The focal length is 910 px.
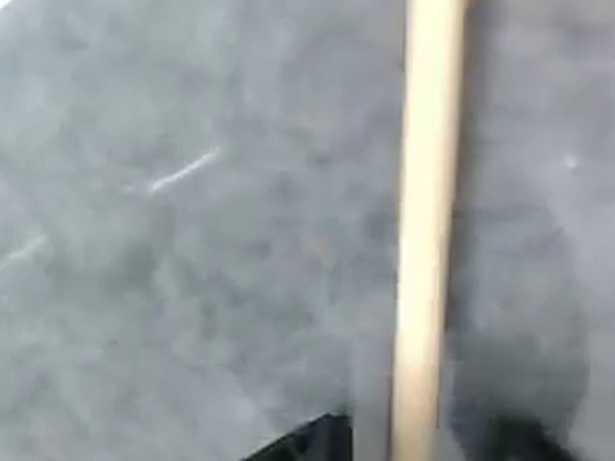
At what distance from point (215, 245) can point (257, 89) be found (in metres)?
0.020

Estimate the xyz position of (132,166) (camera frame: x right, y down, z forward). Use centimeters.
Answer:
(-2.0, -0.7, 11.1)

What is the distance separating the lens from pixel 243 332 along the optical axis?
0.385 ft

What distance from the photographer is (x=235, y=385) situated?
120 mm

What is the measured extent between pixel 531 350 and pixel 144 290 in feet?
0.162

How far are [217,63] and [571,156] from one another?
1.65 inches

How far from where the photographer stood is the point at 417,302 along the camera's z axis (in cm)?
10.0

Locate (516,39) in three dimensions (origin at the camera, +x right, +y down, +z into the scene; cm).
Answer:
(2.3, -2.1, 10.2)

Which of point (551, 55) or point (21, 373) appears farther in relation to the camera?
point (21, 373)

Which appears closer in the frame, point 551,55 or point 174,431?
point 551,55

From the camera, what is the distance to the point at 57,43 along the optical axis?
0.351 ft

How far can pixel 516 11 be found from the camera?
101 mm

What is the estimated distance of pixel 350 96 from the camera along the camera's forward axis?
106 mm

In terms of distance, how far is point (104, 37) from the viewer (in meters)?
0.106

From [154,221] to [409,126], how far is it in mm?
35

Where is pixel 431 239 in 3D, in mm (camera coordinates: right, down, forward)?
(13, 1, 98)

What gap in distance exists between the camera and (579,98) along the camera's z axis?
103 mm

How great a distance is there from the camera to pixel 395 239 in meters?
0.111

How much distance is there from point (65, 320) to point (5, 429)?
0.062ft

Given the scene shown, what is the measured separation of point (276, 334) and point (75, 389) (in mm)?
27
